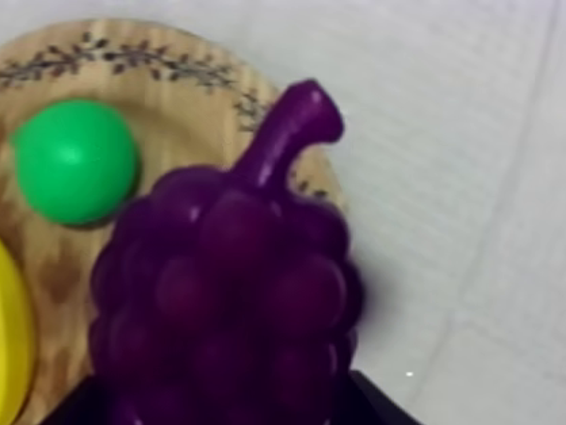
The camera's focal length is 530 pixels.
| the green fruit seen at (76, 160) real width | 0.068 m |
| camera range to the green fruit seen at (76, 160) | 0.262 m |
